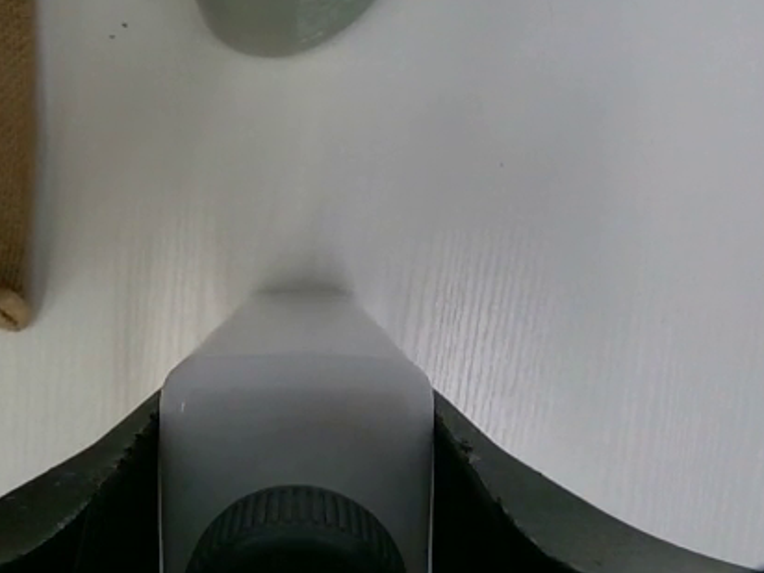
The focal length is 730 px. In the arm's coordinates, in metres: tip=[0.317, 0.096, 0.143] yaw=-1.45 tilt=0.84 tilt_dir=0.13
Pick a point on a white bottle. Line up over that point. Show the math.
White bottle: at (299, 416)
Spot straight below the gripper: (298, 399)
Error right in the picture ≈ 0.000 m
Error up in the picture ≈ 0.004 m
Picture right, in the arm's axes = (cos(yaw), sin(yaw)) = (cos(-1.45), sin(-1.45)) = (0.121, -0.993)
Picture up, in the arm's axes = (-sin(yaw), cos(yaw)) = (0.993, 0.121)
Move = error right × picture right + error up × picture up = 0.000 × (0.121, -0.993) + 0.004 × (0.993, 0.121) = (0.004, 0.000) m
New position = tip + move = (0.317, 0.096) + (0.004, 0.000) = (0.321, 0.096) m
Length of the move = √(0.004² + 0.000²) = 0.004 m
Lined up before the move (within 0.02 m)? 0.004 < 0.02, so yes
